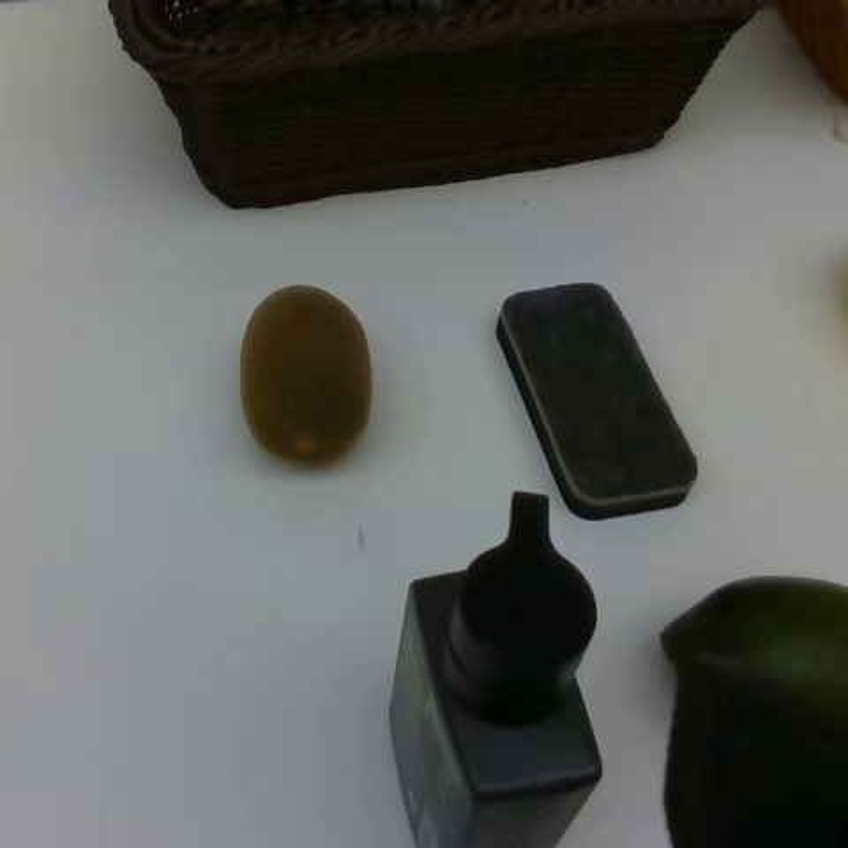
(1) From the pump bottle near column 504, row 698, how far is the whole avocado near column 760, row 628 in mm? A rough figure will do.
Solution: Approx. 131 millimeters.
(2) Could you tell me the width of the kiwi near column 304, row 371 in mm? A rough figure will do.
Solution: Approx. 53 millimeters.
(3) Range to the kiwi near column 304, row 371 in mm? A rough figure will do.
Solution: Approx. 426 millimeters.
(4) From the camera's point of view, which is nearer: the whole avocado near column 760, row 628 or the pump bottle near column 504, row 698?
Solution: The pump bottle.
